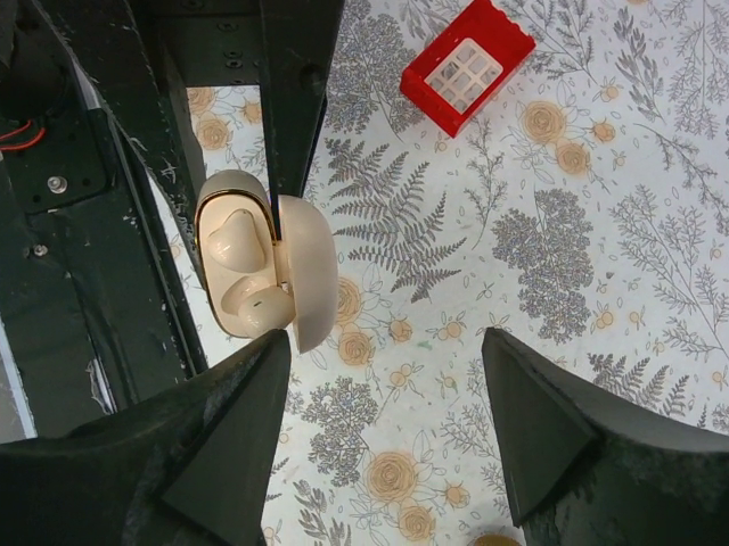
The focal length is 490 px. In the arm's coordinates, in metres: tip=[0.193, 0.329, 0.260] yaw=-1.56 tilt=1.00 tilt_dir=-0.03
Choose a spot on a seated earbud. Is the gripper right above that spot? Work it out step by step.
Seated earbud: at (234, 247)
Where the gripper would land: (369, 340)
Offset right in the image ≈ -0.044 m
Offset up in the image ≈ 0.025 m
Image right, in the arm's axes = (cos(yaw), sin(yaw)) = (cos(-1.56), sin(-1.56)) = (0.011, -1.000)
Image up, in the arm's axes = (-sin(yaw), cos(yaw)) = (1.000, 0.011)
Move = offset right × image right + offset up × image up = -0.044 × (0.011, -1.000) + 0.025 × (1.000, 0.011) = (0.025, 0.044) m
New position = tip + move = (0.193, 0.329) + (0.025, 0.044) = (0.218, 0.373) m
Length of the move = √(0.025² + 0.044²) = 0.051 m
Lined up (within 0.02 m)? 0.051 ≥ 0.02, so no
